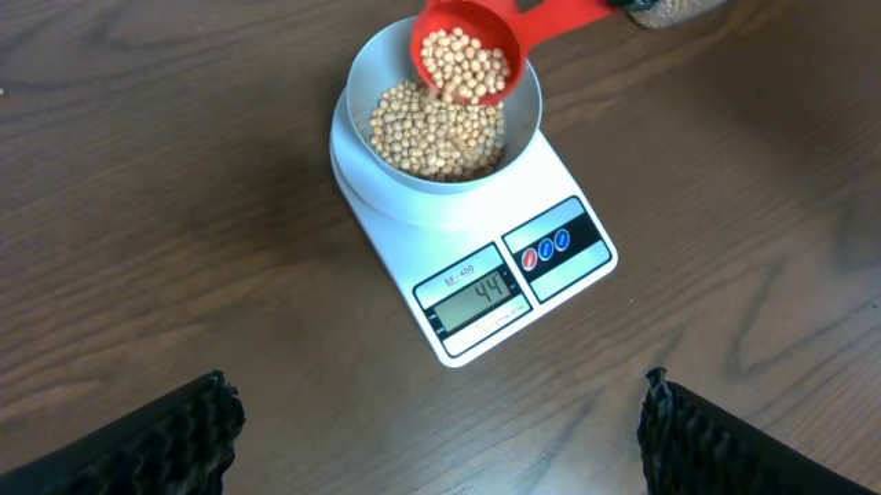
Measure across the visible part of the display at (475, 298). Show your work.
Physical size: about 5.1 cm
Opposite edges: (441, 319), (504, 282)
Apparent size = sqrt((504 - 441)^2 + (319 - 282)^2) = 73 px
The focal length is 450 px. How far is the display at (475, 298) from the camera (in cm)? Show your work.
Depth = focal length * physical size / apparent size = 450 * 5.1 / 73 = 31.4 cm
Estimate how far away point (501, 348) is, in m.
0.319
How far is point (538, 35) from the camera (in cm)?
22.2
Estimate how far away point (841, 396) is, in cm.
33.4
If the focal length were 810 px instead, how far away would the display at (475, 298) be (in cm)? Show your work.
Depth = focal length * physical size / apparent size = 810 * 5.1 / 73 = 56.6 cm
